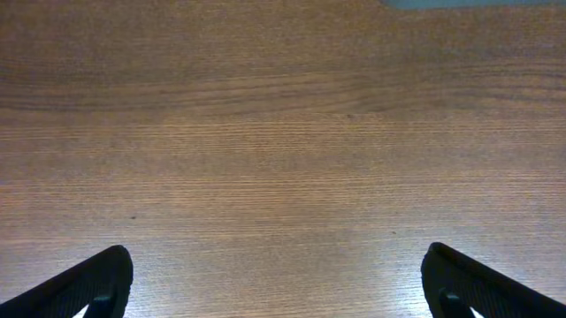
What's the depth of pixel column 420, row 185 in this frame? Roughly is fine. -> Depth: 0.24 meters.
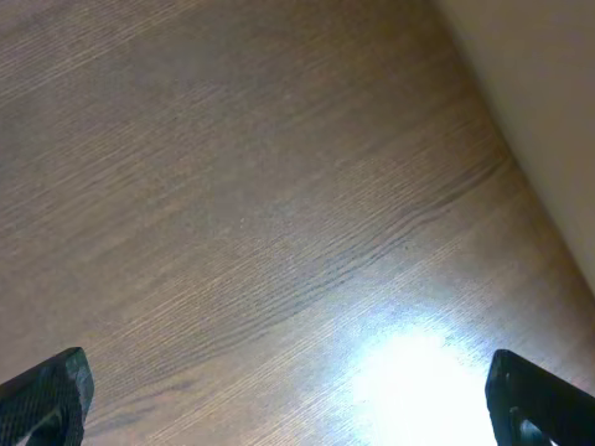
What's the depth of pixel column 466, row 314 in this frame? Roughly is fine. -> Depth: 0.39 meters.
